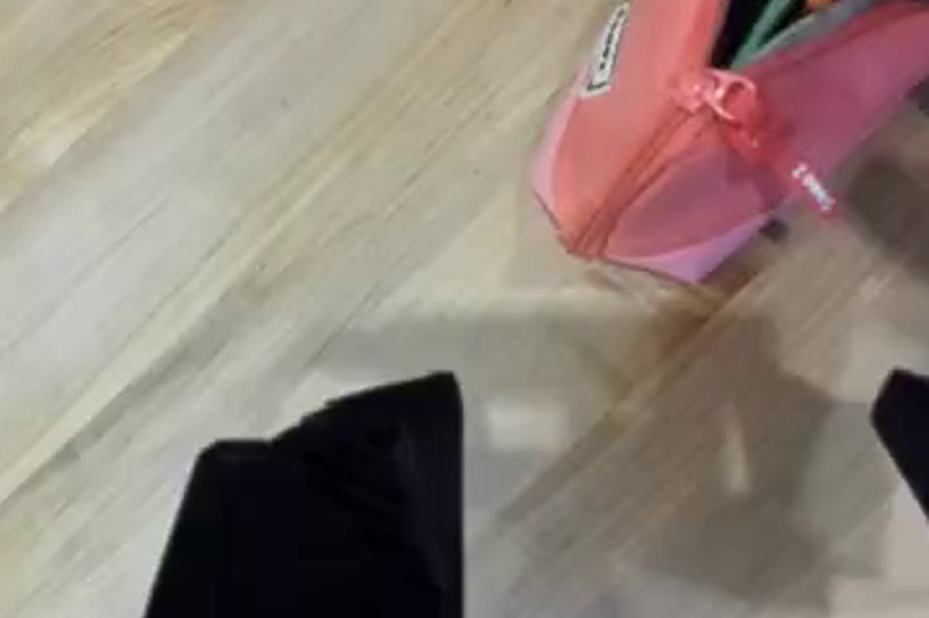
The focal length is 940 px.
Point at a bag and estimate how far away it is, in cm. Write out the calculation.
Position in the image: (689, 143)
Edge pixels: (616, 11), (828, 177)
Apparent size = √((828 - 616)² + (177 - 11)²) = 269 px
Physical size ≈ 8.6 cm
Depth = focal length × physical size / apparent size = 940 × 8.6 / 269 = 30.1 cm
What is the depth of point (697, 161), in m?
0.282
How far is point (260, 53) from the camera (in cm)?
38.5
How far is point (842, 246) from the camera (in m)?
0.356
